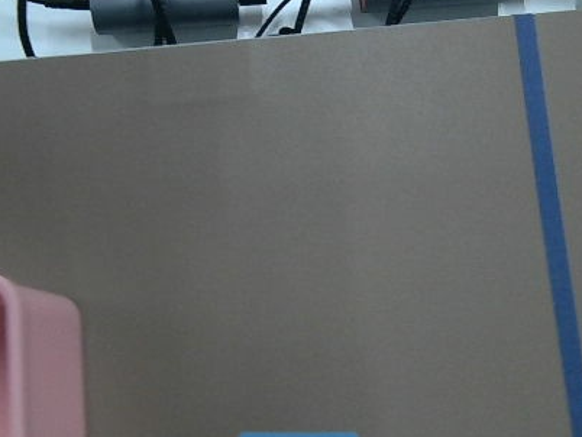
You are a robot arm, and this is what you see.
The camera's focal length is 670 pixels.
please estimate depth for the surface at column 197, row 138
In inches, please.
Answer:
13.0 inches.
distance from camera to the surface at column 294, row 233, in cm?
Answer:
32.5 centimeters.
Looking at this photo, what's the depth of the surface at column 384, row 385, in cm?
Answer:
31.9 centimeters.
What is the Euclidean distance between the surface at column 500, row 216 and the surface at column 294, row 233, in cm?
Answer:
9.9 centimeters.
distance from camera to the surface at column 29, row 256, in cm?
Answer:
32.1 centimeters.
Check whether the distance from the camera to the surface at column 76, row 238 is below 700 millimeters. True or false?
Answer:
True.
